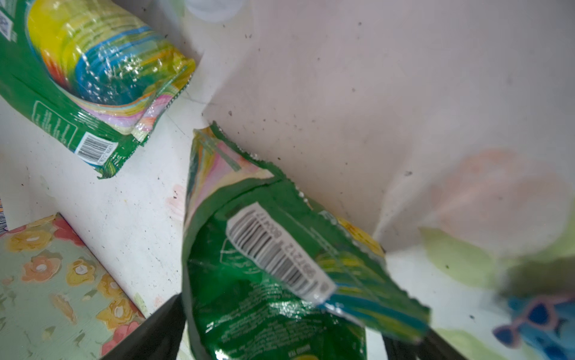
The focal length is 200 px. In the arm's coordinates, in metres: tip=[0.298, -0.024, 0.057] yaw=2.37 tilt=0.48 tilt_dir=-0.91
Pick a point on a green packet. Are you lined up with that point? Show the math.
Green packet: at (288, 284)
Going straight down, the gripper lands at: (310, 248)
Offset right in the image ~ 0.013 m (measured parallel to the ground, though from here the point appears left of the landing spot)
Offset up in the image ~ 0.036 m (measured parallel to the ground, though from here the point appears below the landing spot)
Image right, in the arm's axes = (cos(yaw), sin(yaw)) = (cos(2.37), sin(2.37)) = (-0.717, 0.697)
Image up, in the arm's axes = (-sin(yaw), cos(yaw)) = (-0.697, -0.717)
Move = offset right * image right + offset up * image up = 0.013 * (-0.717, 0.697) + 0.036 * (-0.697, -0.717) = (-0.034, -0.017) m
Target = tip + move = (0.298, -0.024) + (-0.034, -0.017) = (0.264, -0.041) m
Distance to move = sqrt((-0.034)**2 + (-0.017)**2) = 0.038 m
Lined up (within 0.02 m)? 0.038 >= 0.02, so no
